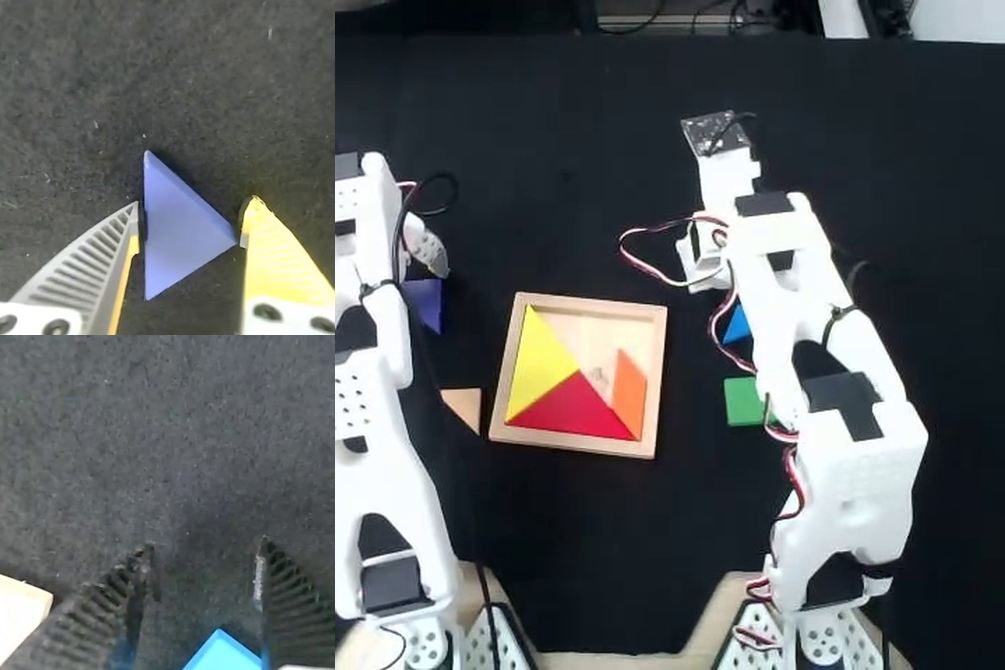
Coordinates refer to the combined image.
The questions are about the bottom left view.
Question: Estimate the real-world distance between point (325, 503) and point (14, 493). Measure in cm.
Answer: Around 10.0 cm.

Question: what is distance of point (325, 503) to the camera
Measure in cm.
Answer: About 12.8 cm.

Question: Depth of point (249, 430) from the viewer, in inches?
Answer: Estimated at 4.9 in.

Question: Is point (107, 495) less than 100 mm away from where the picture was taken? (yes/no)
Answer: no

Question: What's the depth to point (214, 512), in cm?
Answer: About 13.1 cm.

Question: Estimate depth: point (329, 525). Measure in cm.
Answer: It's 12.9 cm away.

